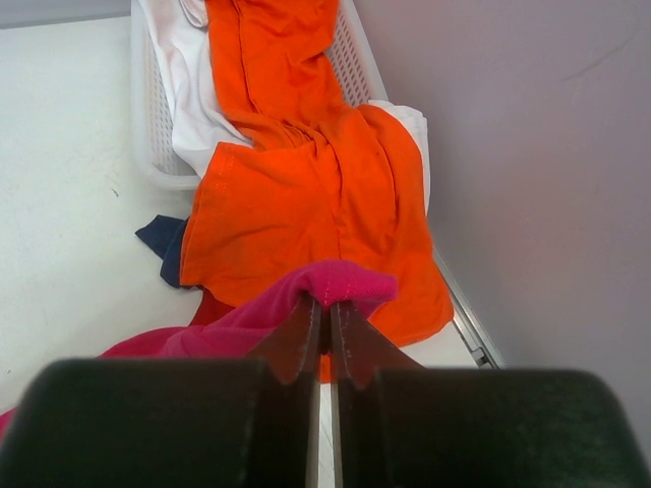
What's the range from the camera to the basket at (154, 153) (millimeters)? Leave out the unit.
382
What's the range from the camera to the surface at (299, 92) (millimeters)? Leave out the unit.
500
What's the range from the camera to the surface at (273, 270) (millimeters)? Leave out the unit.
370
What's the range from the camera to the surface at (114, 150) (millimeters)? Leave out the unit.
464
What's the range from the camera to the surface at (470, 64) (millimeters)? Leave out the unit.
391
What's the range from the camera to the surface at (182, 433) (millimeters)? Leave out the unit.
31
